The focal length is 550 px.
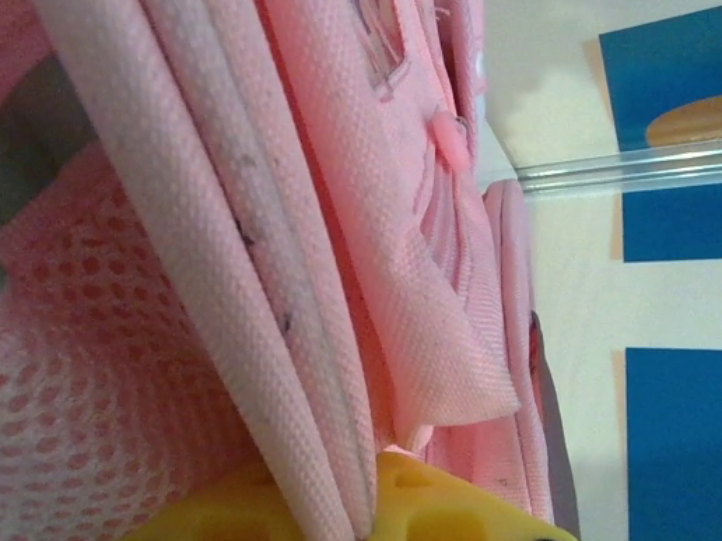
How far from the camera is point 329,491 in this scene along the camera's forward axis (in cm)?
6.2

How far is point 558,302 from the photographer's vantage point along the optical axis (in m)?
0.747

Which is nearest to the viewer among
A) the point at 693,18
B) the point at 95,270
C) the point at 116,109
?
the point at 116,109

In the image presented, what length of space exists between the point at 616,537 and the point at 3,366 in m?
0.746

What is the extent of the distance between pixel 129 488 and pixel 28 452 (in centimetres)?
1.4

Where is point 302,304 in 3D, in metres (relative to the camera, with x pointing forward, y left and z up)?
(0.060, 0.006, -0.004)

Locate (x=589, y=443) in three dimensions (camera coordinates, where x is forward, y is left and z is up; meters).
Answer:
(0.688, -0.283, -0.215)

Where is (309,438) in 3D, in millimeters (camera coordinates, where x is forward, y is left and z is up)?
(60, 6, -19)

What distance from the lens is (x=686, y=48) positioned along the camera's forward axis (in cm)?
52.3

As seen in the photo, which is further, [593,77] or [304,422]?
[593,77]

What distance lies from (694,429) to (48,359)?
0.740 metres

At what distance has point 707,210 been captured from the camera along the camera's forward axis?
27.53 inches

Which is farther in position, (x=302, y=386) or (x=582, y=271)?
(x=582, y=271)

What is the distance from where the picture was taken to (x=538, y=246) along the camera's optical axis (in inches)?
30.65

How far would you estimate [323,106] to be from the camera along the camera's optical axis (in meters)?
0.069

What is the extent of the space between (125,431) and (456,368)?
0.050 meters

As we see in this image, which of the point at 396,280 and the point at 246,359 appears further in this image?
the point at 396,280

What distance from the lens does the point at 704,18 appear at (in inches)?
19.17

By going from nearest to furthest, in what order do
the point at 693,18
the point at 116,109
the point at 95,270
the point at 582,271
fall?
the point at 116,109
the point at 95,270
the point at 693,18
the point at 582,271

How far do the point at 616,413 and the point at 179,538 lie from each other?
72.1cm

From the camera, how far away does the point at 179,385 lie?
0.075 m

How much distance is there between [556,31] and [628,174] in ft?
0.963

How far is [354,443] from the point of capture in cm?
6.5
